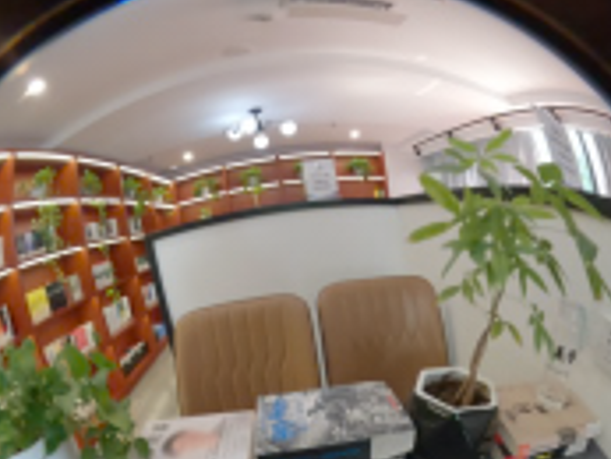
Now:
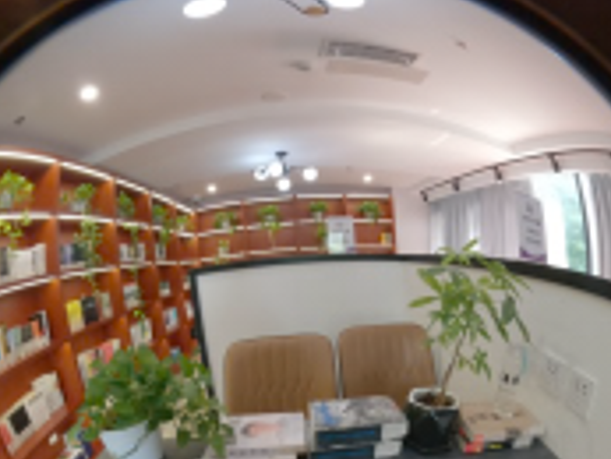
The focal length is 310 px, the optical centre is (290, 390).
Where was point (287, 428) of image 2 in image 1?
[227, 441]
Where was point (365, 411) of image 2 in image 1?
[345, 412]
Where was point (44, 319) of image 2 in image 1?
[5, 315]
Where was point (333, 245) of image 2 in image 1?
[314, 192]
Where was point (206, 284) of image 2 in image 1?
[165, 249]
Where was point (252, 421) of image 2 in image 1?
[183, 428]
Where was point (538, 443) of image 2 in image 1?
[593, 447]
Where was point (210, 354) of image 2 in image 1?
[174, 329]
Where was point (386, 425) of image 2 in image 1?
[378, 438]
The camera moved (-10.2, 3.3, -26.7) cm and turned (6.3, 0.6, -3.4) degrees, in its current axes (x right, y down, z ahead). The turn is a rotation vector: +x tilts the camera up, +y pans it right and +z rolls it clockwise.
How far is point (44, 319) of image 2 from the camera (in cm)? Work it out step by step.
Match in image 1: (5, 315)
Lens distortion: too large to triangulate
Depth: about 145.9 cm
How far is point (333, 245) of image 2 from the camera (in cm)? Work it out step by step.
Match in image 1: (314, 192)
Lens distortion: too large to triangulate
Depth: about 157.9 cm
